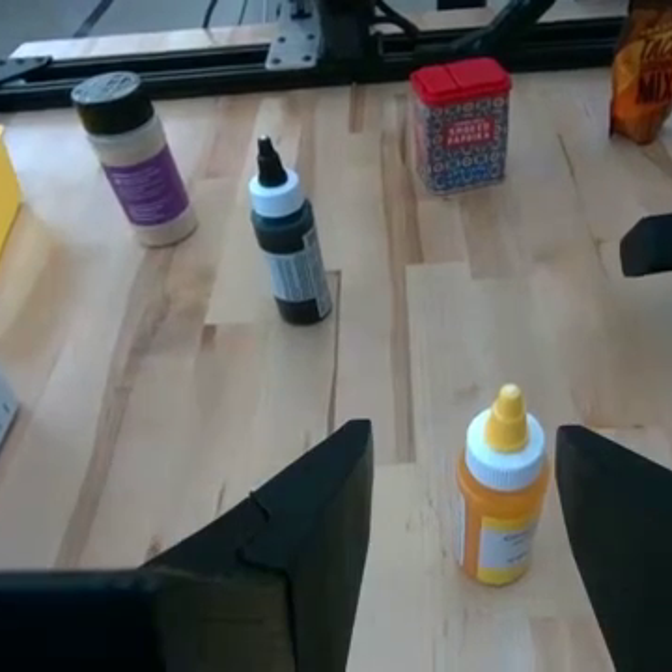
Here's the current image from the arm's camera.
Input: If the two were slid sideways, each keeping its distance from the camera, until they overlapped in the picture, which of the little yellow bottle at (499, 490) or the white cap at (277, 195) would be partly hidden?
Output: the white cap
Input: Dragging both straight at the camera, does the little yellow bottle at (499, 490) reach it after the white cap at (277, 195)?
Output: no
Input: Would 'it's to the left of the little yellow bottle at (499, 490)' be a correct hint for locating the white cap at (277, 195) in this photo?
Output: yes
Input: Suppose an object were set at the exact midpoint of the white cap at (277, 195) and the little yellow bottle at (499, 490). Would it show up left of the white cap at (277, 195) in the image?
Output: no
